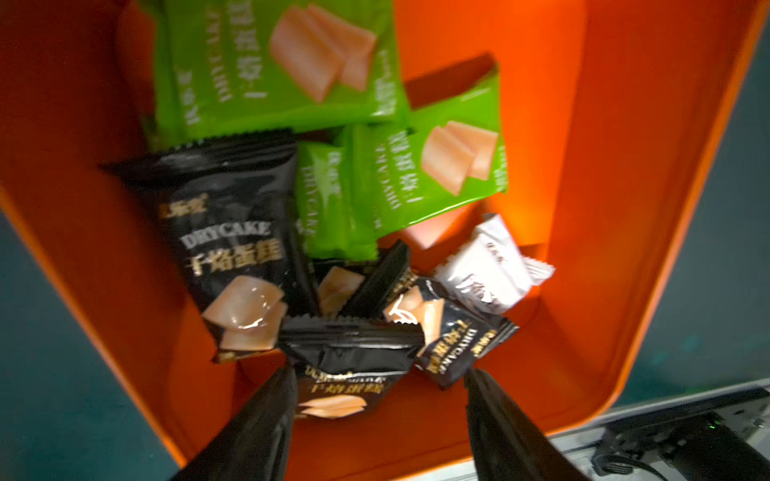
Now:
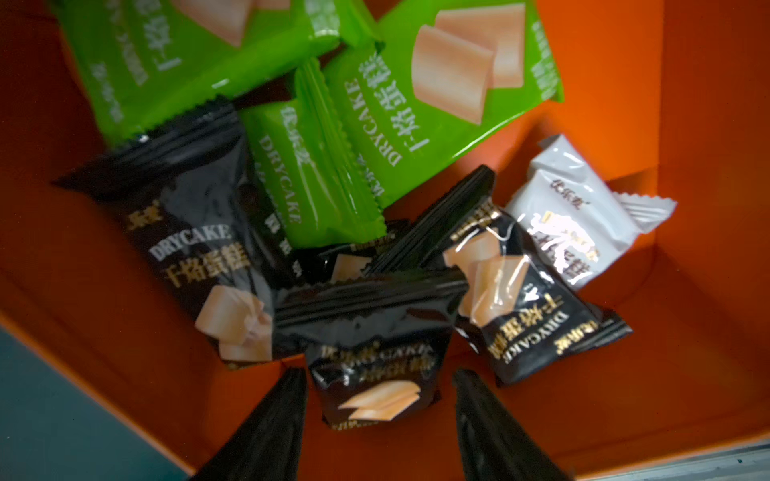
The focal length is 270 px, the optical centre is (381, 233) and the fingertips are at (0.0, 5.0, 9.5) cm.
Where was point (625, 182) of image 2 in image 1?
[528, 250]
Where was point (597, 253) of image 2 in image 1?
[507, 295]
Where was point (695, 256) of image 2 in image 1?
[560, 305]
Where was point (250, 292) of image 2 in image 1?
[272, 283]
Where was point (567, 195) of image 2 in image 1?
[495, 253]
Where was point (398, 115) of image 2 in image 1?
[407, 175]
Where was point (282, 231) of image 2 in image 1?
[303, 236]
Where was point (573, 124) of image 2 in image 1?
[506, 208]
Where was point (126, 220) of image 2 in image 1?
[164, 208]
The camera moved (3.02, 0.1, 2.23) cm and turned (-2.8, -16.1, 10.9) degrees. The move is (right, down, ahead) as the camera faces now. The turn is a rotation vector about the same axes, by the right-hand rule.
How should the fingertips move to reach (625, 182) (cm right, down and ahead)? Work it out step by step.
In image 1: (528, 250)
Lens distortion: small
Without the rotation = (528, 250) rotated by (2.8, 16.1, -10.9) degrees = (647, 196)
Disparity in x = 647 - 625 = 22 px
Pixels from centre = 647 - 381 = 266 px
Depth = (focal length × move right - pixels from centre × move ahead) / disparity = (270 × 3.02 - 266 × 2.23) / 22 = (815.4 - 593.18) / 22 = 222.22 / 22 = 10.1 cm
Right of the camera = (x - centre x) × depth / focal length = (625 - 381) × 10.1 / 270 = 9.1 cm
Down from the camera = (y - centre y) × depth / focal length = (182 - 233) × 10.1 / 270 = -1.9 cm
Offset = (right, down, depth) - fingertips = (9.1, -1.9, 10.1) - (0.0, 5.0, 9.5) = (9.1, -6.9, 0.6) cm
If I closed now, would that point be between the fingertips? no
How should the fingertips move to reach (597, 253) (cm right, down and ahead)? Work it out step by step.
In image 1: (507, 295)
Lens distortion: small
Without the rotation = (507, 295) rotated by (2.8, 16.1, -10.9) degrees = (626, 255)
Disparity in x = 626 - 597 = 29 px
Pixels from centre = 626 - 381 = 245 px
Depth = (focal length × move right - pixels from centre × move ahead) / disparity = (270 × 3.02 - 245 × 2.23) / 29 = (815.4 - 546.35) / 29 = 269.05 / 29 = 9.3 cm
Right of the camera = (x - centre x) × depth / focal length = (597 - 381) × 9.3 / 270 = 7.4 cm
Down from the camera = (y - centre y) × depth / focal length = (253 - 233) × 9.3 / 270 = 0.7 cm
Offset = (right, down, depth) - fingertips = (7.4, 0.7, 9.3) - (0.0, 5.0, 9.5) = (7.4, -4.3, -0.2) cm
If I closed now, would that point be between the fingertips? no
